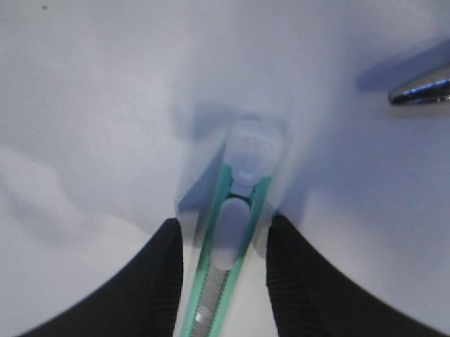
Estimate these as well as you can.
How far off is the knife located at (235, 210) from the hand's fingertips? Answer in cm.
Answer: Straight-line range from the fingertips to the knife located at (235, 210): 1.8 centimetres.
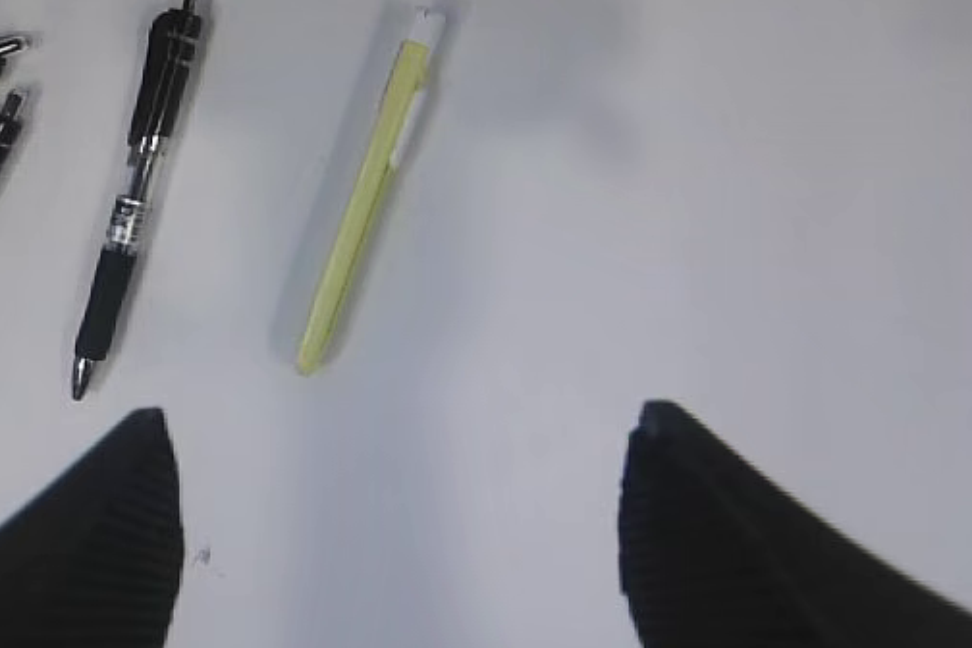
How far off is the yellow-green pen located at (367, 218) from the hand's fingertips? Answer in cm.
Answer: Straight-line range from the fingertips to the yellow-green pen located at (367, 218): 19.4 centimetres.
